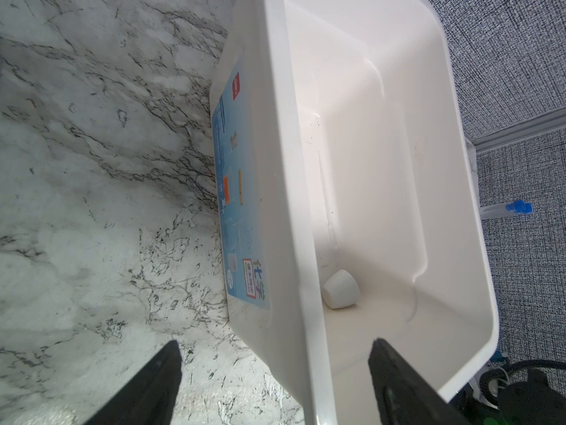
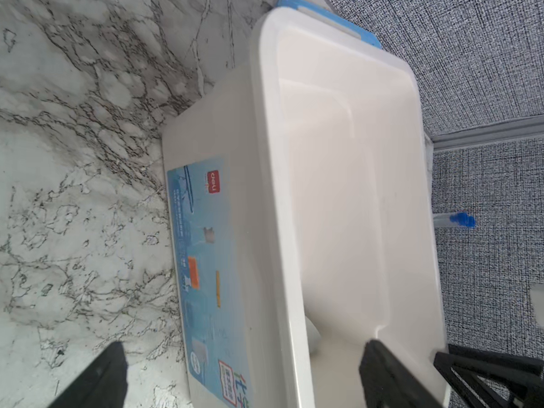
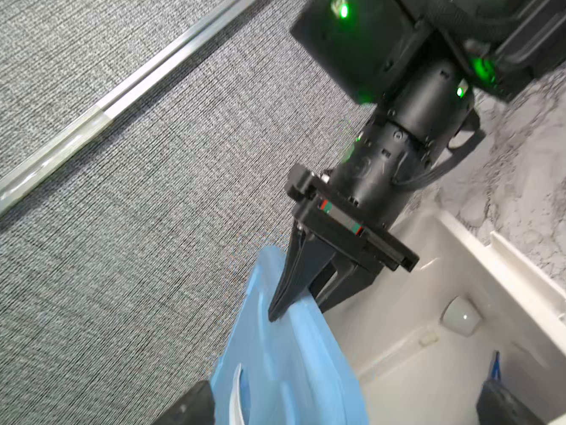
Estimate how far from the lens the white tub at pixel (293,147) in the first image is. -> around 11.9 centimetres
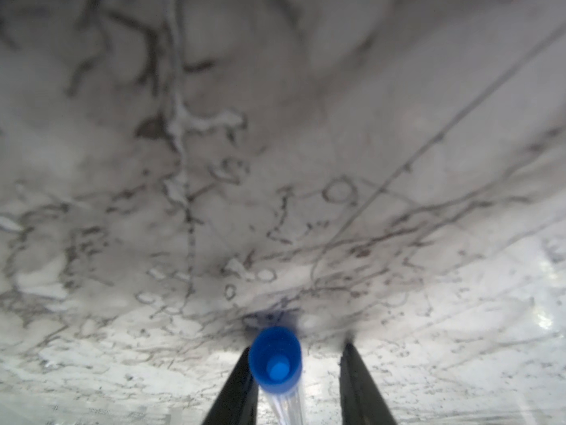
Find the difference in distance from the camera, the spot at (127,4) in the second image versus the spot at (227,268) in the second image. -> around 5.8 centimetres
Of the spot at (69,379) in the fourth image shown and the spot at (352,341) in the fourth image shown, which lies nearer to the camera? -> the spot at (352,341) in the fourth image shown
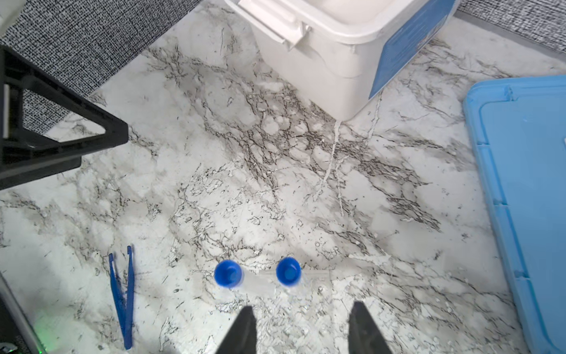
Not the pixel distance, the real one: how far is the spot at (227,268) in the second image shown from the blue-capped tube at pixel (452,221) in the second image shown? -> around 39.2 centimetres
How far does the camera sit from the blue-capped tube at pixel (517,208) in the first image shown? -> around 38.5 centimetres
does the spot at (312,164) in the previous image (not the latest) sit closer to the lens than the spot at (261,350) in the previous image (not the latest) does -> yep
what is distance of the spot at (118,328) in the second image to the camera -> around 26.1 centimetres
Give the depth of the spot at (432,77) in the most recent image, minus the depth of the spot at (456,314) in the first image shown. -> 15.0 centimetres
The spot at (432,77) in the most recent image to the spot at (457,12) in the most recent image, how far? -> around 14.7 centimetres
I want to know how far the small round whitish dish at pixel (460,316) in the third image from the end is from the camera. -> around 36.1 centimetres
